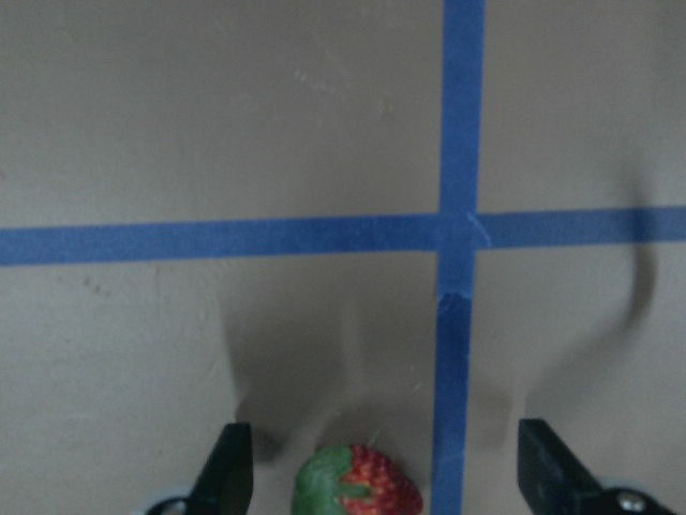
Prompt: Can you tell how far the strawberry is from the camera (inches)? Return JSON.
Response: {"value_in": 5.2}

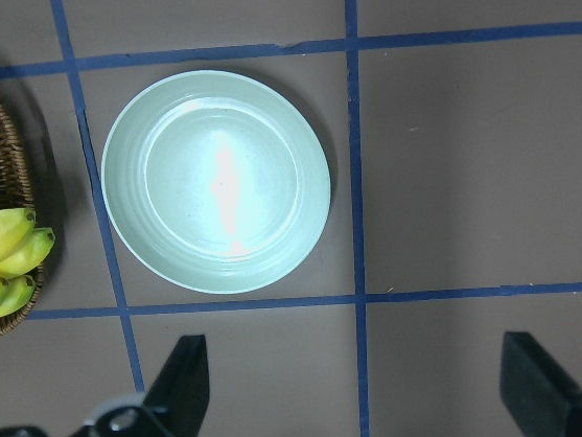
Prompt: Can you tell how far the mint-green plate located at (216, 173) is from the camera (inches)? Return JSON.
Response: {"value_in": 17.1}

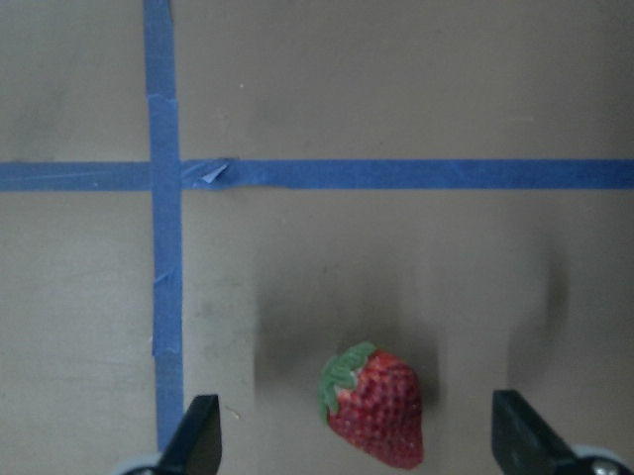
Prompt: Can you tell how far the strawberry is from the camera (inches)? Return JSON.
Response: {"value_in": 5.3}

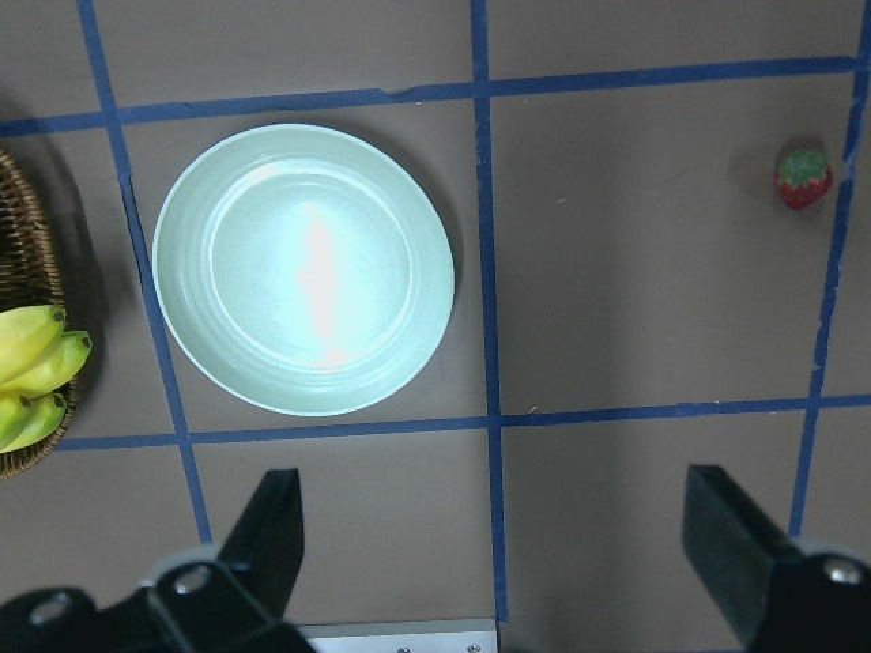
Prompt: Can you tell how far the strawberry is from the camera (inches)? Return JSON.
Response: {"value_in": 15.4}

